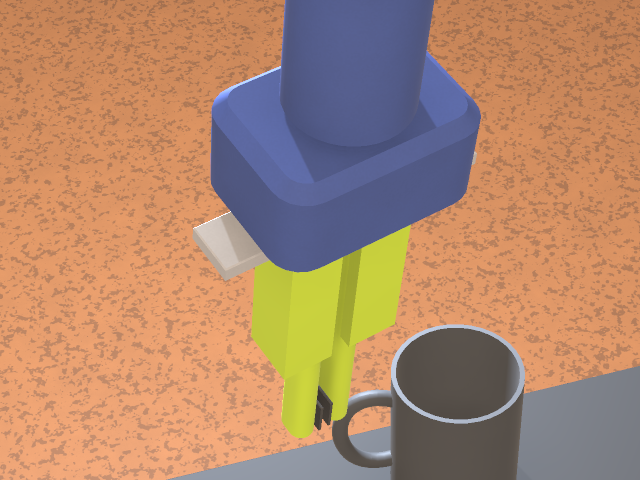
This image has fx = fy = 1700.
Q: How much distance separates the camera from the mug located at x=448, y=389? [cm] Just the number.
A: 109
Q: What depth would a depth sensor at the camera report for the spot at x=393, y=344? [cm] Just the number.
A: 202
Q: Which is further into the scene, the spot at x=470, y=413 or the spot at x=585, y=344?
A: spot at x=585, y=344
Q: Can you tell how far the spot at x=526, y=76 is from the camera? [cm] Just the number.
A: 239
